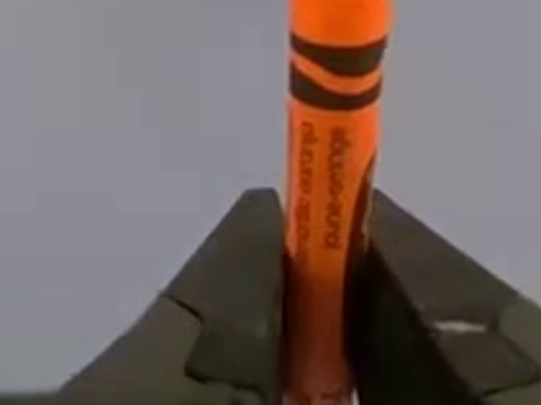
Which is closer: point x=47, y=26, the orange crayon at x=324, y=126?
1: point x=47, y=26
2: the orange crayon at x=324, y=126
2

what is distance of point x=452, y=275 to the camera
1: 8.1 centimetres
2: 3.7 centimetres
1

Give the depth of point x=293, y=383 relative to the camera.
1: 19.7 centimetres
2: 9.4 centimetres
2

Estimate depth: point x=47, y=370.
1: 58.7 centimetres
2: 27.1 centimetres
2

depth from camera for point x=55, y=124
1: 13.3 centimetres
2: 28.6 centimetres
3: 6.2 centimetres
2

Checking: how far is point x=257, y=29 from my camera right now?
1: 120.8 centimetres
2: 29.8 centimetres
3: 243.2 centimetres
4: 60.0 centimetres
2

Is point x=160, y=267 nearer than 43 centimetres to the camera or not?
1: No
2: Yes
2

